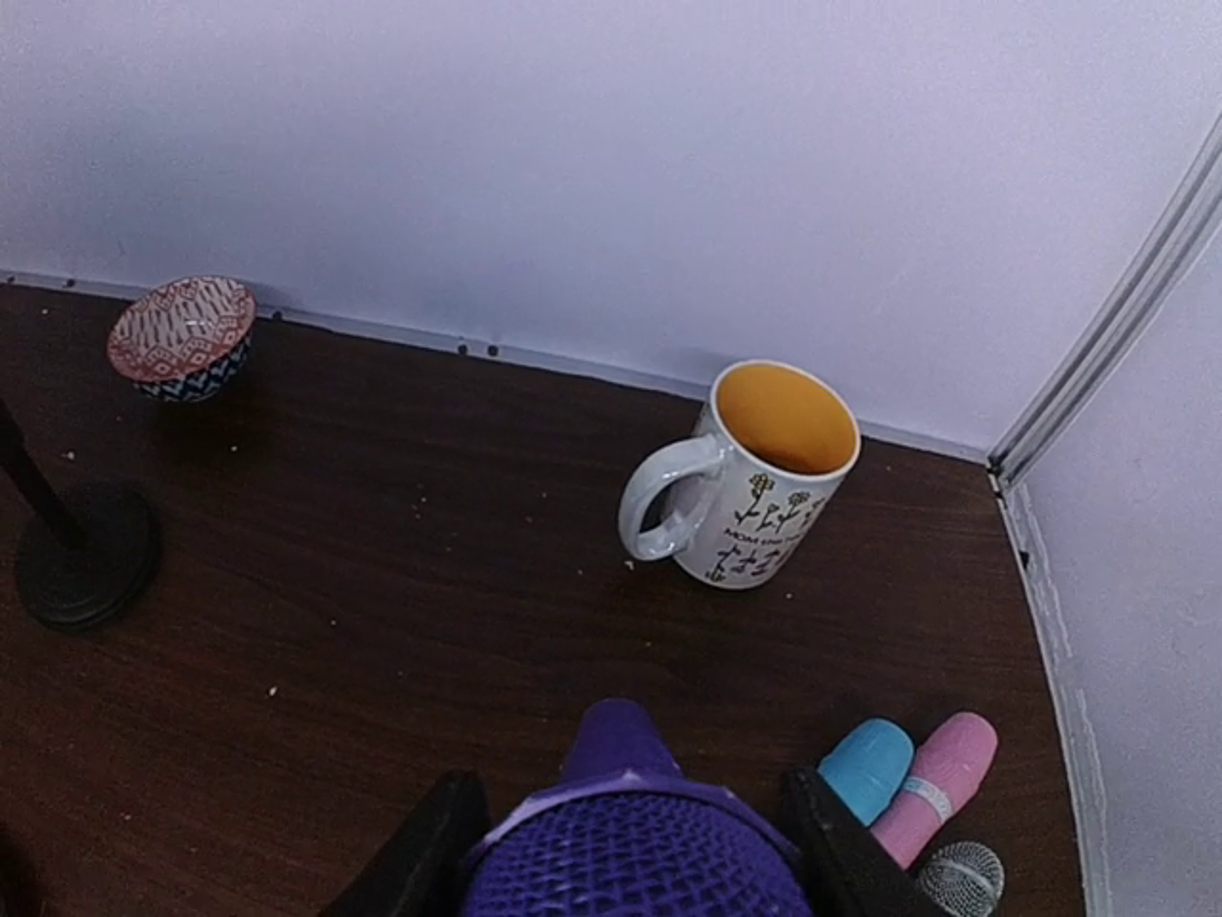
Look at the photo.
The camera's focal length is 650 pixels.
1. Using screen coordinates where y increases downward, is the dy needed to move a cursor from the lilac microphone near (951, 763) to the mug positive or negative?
Negative.
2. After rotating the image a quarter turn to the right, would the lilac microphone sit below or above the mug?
Below.
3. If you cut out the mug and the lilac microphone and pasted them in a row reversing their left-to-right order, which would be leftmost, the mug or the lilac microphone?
The lilac microphone.
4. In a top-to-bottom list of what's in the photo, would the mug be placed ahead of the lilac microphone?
Yes.
